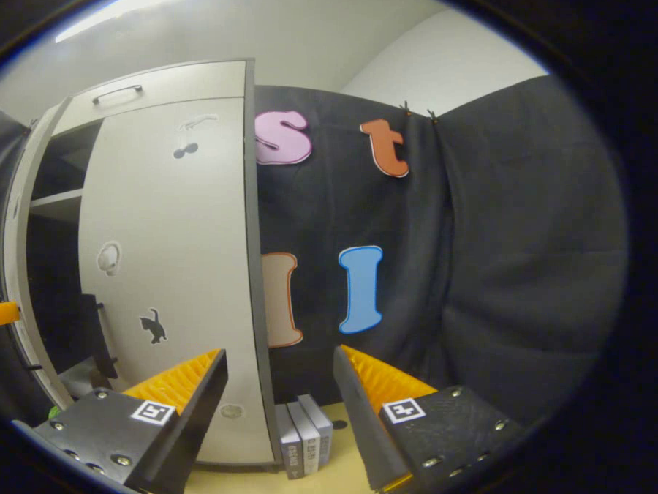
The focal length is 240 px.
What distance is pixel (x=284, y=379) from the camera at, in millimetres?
approx. 629 mm

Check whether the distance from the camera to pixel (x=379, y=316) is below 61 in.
yes

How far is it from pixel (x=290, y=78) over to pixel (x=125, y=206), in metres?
approx. 2.364 m

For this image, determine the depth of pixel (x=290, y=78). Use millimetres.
approx. 1734 mm

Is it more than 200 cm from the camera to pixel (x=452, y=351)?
no

